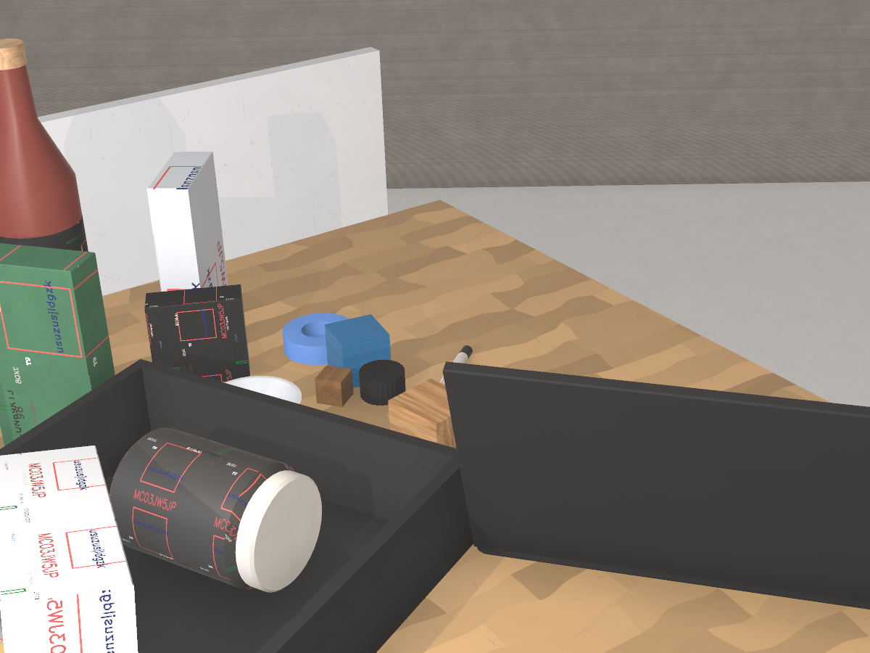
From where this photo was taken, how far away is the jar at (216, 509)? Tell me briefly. About 86cm.
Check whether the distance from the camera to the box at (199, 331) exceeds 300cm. No
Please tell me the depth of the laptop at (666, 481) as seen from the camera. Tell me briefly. The laptop at (666, 481) sits about 82cm away.
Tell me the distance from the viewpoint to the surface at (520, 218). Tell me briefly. Around 385cm.
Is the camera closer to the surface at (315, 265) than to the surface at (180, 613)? No
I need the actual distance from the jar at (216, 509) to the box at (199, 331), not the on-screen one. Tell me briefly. About 31cm, straight-line.
